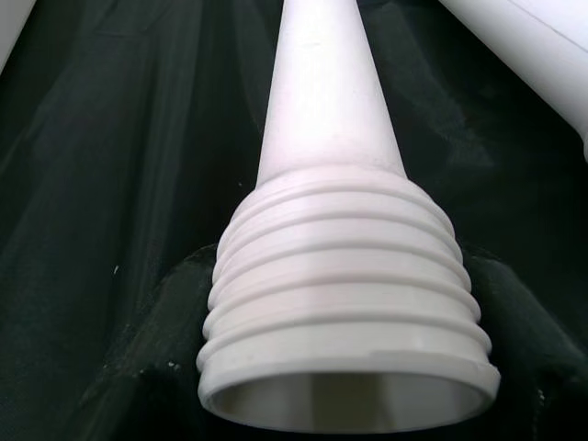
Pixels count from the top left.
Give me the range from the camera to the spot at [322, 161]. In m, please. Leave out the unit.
0.075
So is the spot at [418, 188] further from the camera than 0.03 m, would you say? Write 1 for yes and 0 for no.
1
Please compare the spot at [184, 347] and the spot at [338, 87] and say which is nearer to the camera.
spot at [184, 347]
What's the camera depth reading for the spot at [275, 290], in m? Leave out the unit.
0.055
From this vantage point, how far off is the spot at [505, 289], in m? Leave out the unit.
0.066
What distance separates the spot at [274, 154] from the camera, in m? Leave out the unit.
0.084
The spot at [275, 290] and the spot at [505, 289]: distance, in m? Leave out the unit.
0.043
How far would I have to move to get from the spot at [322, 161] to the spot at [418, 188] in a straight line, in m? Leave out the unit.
0.020
